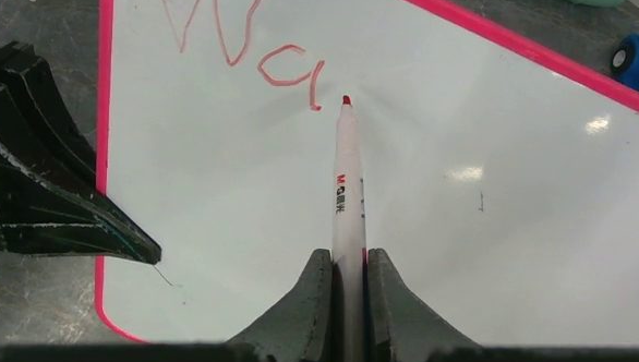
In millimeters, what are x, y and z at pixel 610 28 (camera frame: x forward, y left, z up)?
(428, -275, 144)

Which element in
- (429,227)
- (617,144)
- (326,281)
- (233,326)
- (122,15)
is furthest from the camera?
(233,326)

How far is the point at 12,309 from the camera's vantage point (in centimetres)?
35.9

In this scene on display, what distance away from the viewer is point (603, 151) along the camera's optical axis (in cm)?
18.6

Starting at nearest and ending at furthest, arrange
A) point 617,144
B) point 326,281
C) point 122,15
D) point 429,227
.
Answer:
point 326,281
point 617,144
point 122,15
point 429,227

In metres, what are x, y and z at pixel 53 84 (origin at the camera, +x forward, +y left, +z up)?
(0.259, 0.137, 0.050)

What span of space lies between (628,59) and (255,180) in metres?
0.364

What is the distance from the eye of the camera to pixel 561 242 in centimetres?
21.4

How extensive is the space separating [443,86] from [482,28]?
26 millimetres

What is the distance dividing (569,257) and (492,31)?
117 mm

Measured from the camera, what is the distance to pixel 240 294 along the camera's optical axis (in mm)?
294

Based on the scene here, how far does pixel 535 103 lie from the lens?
0.601 ft

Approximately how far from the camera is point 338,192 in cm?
15.0

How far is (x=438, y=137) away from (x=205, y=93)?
0.106 meters

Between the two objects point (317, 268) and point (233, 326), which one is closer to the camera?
point (317, 268)

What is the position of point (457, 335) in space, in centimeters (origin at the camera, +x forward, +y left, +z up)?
(7.8, -2.4, -2.7)

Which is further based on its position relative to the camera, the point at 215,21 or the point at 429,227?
the point at 429,227

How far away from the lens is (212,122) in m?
0.227

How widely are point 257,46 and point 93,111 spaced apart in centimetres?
23.4

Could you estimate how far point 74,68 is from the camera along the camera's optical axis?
0.384 metres

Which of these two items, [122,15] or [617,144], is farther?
[122,15]

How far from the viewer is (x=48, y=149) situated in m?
0.262

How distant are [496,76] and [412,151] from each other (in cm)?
4.7
